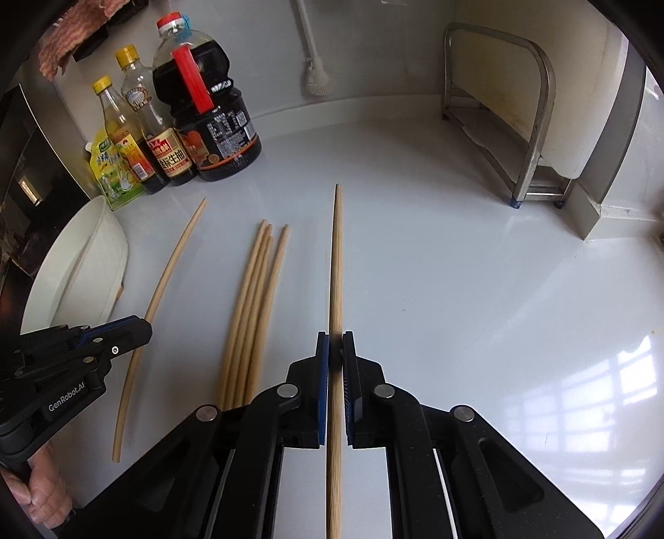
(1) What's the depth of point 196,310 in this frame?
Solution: roughly 205 mm
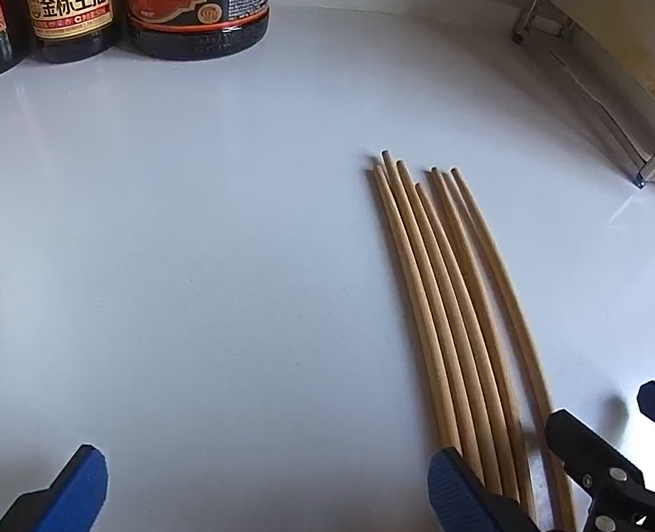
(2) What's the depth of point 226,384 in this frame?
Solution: roughly 150 mm
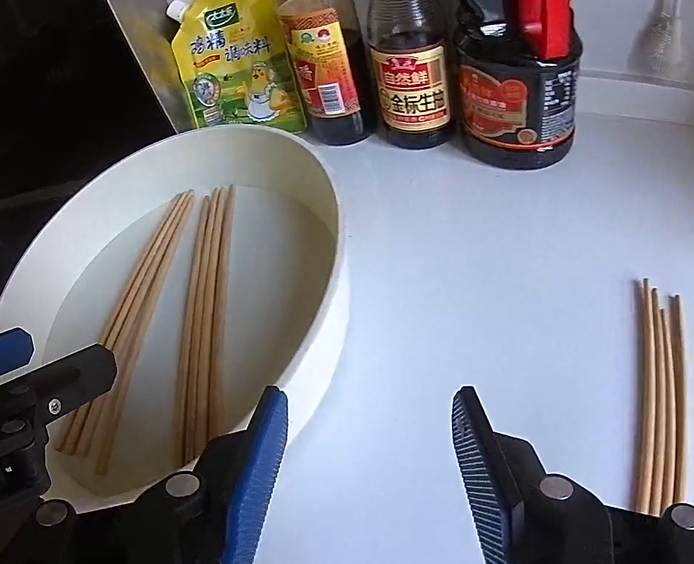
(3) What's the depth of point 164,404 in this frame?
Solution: roughly 264 mm
